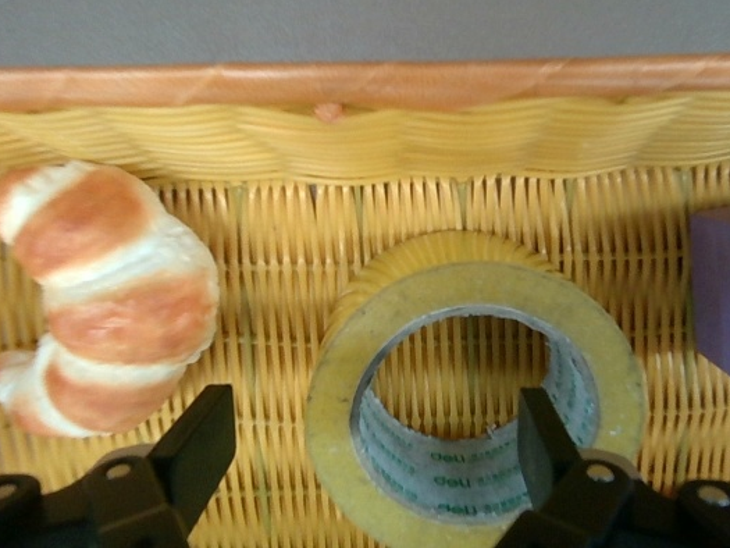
the tape left/right of gripper: right
left or right from the jaws to the croissant: left
the basket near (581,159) alignment move from the tool axis: right 74 millimeters and up 81 millimeters
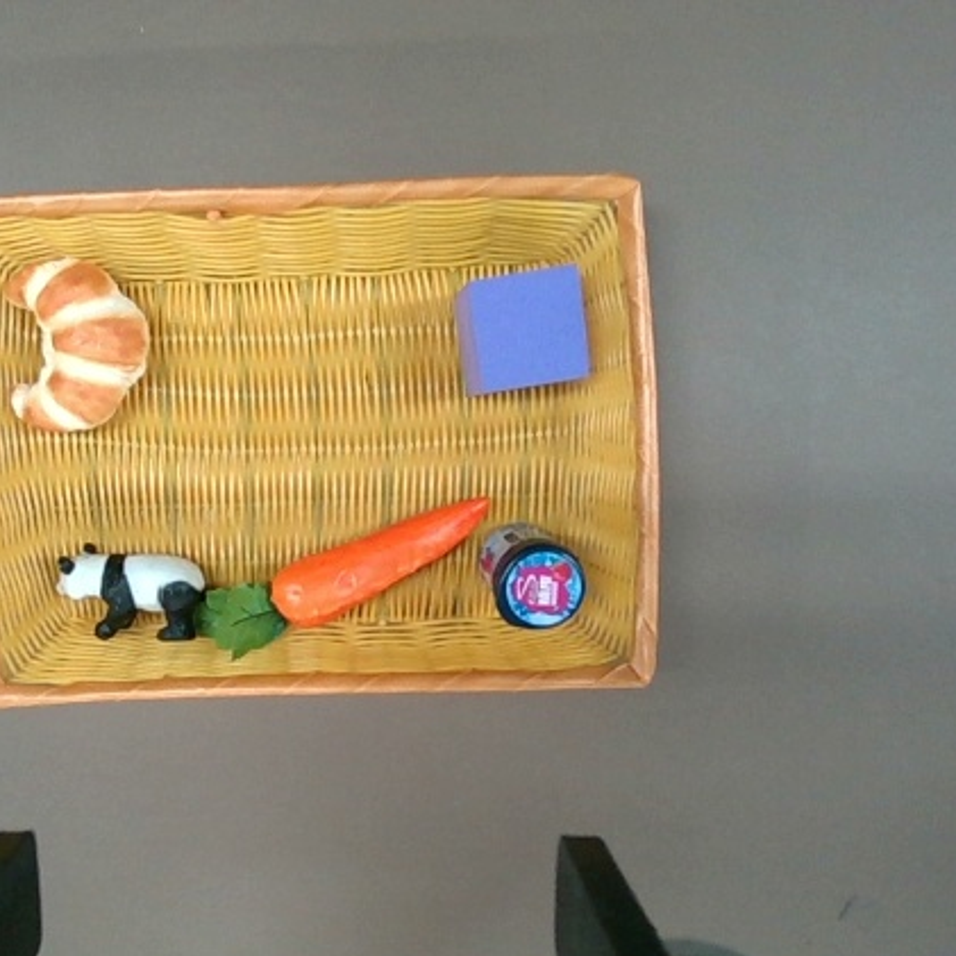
the croissant left/right of gripper: left
